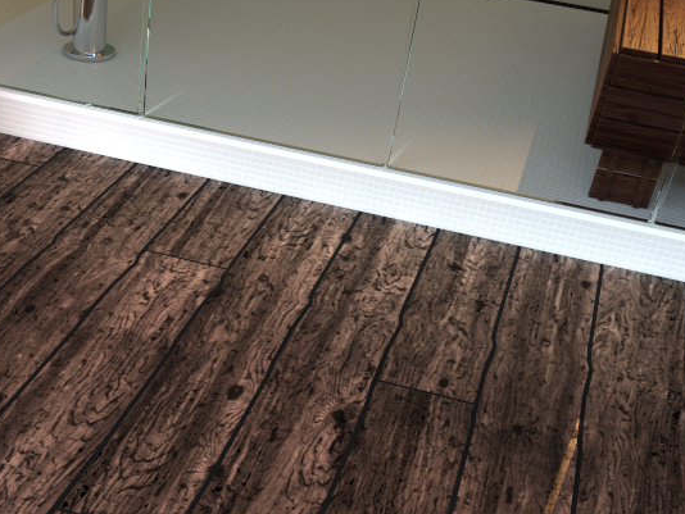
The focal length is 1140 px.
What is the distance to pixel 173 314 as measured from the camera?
247cm

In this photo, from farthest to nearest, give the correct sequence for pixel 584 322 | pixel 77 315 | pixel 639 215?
pixel 639 215 → pixel 584 322 → pixel 77 315

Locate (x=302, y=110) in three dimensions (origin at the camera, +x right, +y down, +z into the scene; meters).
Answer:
(-0.11, -0.38, 2.94)

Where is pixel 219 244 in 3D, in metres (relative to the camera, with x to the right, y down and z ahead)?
(-0.30, -0.03, 2.77)

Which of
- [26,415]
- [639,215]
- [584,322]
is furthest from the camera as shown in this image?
[639,215]

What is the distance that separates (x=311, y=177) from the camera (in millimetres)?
3000

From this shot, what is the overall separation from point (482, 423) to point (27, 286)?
1.04m

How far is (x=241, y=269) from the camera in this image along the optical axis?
2.67m

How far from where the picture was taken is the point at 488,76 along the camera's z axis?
2770 mm

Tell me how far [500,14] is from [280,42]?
0.55 meters

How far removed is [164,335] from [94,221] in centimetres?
52

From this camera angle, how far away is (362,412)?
226 centimetres

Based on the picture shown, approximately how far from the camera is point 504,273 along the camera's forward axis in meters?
2.82

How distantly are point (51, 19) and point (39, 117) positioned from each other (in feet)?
0.93

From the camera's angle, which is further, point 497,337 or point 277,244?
point 277,244

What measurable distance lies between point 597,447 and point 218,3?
142 centimetres

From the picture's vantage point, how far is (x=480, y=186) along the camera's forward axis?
2.93 meters

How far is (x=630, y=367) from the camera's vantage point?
252 centimetres

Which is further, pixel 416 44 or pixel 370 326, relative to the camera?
pixel 416 44

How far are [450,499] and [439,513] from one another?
0.15 feet

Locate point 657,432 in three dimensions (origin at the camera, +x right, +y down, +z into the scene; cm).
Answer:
(64, 36, 233)

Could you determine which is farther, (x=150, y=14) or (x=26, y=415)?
(x=150, y=14)

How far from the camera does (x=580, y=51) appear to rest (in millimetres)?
2687
